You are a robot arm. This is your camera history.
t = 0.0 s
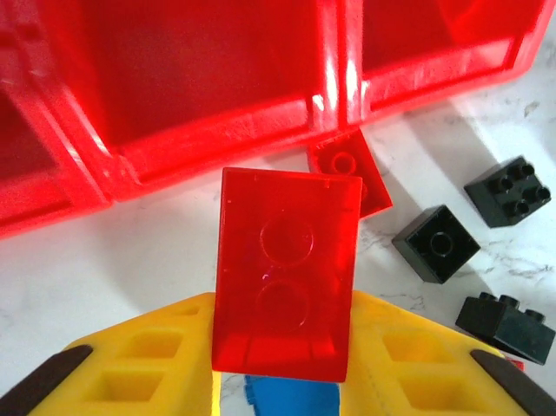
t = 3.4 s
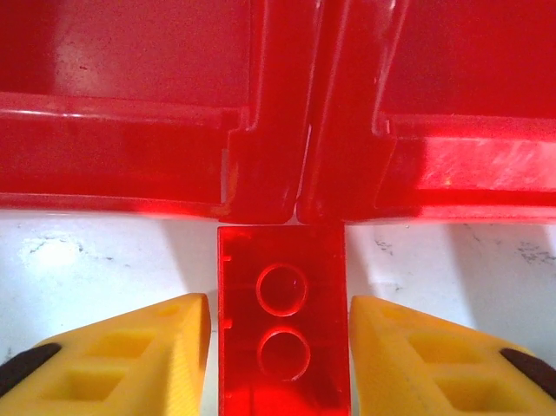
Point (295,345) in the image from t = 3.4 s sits 8 cm from the camera.
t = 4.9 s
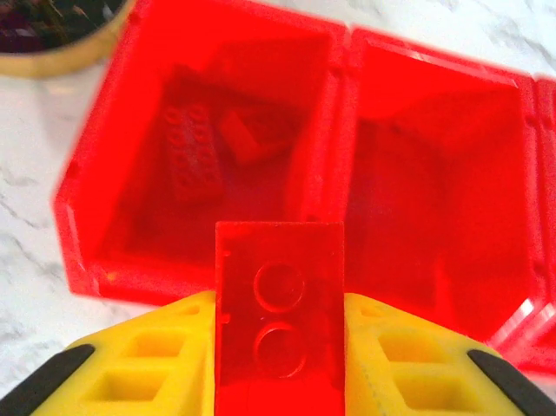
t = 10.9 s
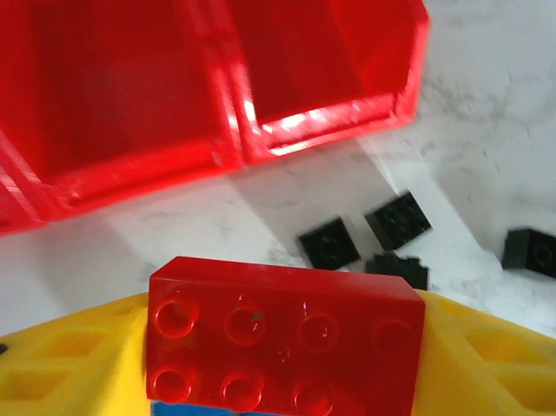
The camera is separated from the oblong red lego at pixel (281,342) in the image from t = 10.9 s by 8 cm.
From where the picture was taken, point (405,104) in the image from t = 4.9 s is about 24 cm away.
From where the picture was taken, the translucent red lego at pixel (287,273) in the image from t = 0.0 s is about 8 cm away.
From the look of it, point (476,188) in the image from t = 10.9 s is 26 cm from the camera.
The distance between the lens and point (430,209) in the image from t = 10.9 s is 26 cm.
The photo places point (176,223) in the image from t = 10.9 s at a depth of 23 cm.
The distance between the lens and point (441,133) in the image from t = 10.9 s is 27 cm.
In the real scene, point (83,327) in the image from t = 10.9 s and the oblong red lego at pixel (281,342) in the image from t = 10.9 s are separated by 4 cm, point to point.
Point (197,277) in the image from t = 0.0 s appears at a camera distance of 19 cm.
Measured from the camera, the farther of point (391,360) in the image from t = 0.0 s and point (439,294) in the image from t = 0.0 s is point (439,294) in the image from t = 0.0 s.
